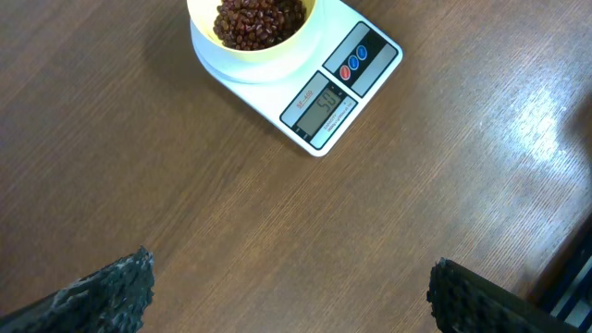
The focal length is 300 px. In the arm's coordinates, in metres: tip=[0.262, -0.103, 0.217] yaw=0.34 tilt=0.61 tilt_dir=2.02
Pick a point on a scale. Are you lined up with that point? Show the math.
Scale: pixel (309, 89)
Going straight down, the gripper lands at: (312, 231)
Offset right in the picture ≈ -0.003 m
Offset up in the picture ≈ 0.148 m
Picture right, in the arm's axes = (cos(yaw), sin(yaw)) = (cos(0.34), sin(0.34)) = (0.943, 0.333)
Picture up, in the arm's axes = (-sin(yaw), cos(yaw)) = (-0.333, 0.943)
Move = offset right * picture right + offset up * picture up = -0.003 * (0.943, 0.333) + 0.148 * (-0.333, 0.943) = (-0.052, 0.139) m
Target = tip + move = (0.262, -0.103) + (-0.052, 0.139) = (0.210, 0.036) m
Distance to move = sqrt((-0.052)^2 + 0.139^2) = 0.148 m
Lined up (within 0.02 m)? 0.148 >= 0.02, so no
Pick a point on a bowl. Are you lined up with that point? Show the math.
Bowl: pixel (290, 45)
Going straight down, the gripper lands at: (312, 231)
Offset right in the picture ≈ -0.018 m
Offset up in the picture ≈ 0.175 m
Picture right, in the arm's axes = (cos(yaw), sin(yaw)) = (cos(0.34), sin(0.34)) = (0.943, 0.333)
Picture up, in the arm's axes = (-sin(yaw), cos(yaw)) = (-0.333, 0.943)
Move = offset right * picture right + offset up * picture up = -0.018 * (0.943, 0.333) + 0.175 * (-0.333, 0.943) = (-0.075, 0.159) m
Target = tip + move = (0.262, -0.103) + (-0.075, 0.159) = (0.187, 0.056) m
Distance to move = sqrt((-0.075)^2 + 0.159^2) = 0.176 m
Lined up (within 0.02 m)? 0.176 >= 0.02, so no
